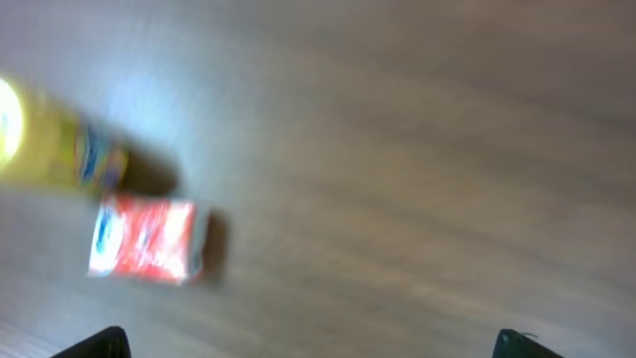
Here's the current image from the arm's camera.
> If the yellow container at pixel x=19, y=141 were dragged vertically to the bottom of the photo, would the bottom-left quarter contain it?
yes
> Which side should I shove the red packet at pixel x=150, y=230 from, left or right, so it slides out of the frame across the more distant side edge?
left
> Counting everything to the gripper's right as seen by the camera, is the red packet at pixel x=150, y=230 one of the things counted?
no
